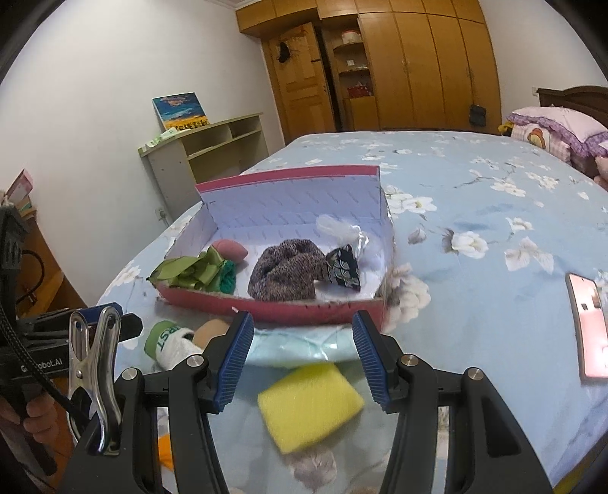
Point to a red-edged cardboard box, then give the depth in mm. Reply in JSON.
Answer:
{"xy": [288, 308], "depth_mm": 194}

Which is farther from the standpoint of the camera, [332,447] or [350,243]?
[350,243]

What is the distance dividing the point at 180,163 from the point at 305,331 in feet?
4.704

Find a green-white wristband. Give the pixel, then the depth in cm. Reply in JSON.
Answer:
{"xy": [167, 340], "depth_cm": 19.3}

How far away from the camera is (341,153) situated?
2.439ft

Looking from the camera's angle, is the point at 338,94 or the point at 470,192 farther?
the point at 338,94

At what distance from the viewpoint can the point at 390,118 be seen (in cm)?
224.9

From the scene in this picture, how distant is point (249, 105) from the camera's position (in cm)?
236.1

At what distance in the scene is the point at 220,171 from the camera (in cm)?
198.2

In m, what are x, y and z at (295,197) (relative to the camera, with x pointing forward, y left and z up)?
(0.315, 0.012, 0.079)

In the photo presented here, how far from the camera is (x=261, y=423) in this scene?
153mm

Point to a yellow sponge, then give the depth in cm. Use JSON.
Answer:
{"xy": [310, 404], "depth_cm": 13.3}

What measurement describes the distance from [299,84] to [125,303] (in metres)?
3.350

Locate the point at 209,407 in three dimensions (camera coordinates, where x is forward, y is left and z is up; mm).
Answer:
(61, 31, -50)

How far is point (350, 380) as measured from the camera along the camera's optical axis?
16.8 cm

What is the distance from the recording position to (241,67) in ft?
6.818

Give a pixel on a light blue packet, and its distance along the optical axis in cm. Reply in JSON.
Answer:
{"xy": [300, 346], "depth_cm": 15.7}

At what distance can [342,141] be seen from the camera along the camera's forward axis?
935 millimetres

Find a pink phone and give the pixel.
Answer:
(586, 326)

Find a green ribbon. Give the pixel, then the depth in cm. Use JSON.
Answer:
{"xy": [189, 269], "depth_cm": 25.0}

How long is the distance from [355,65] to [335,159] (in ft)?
9.101

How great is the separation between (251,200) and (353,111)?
9.212 feet

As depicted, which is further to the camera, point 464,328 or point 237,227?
point 237,227
